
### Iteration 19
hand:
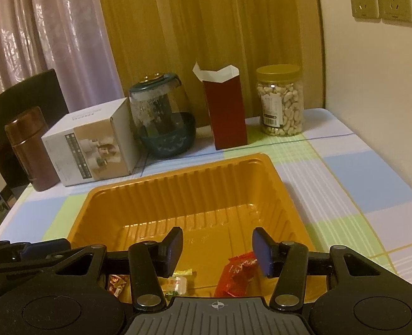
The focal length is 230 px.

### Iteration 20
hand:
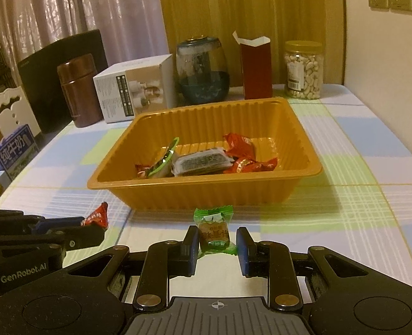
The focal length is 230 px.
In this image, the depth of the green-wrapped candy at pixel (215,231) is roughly 5.5in.
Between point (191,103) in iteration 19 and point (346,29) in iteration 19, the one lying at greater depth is point (191,103) in iteration 19.
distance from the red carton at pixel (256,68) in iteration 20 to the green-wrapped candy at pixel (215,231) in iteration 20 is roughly 17.6in
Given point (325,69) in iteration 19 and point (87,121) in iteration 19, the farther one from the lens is point (325,69) in iteration 19.
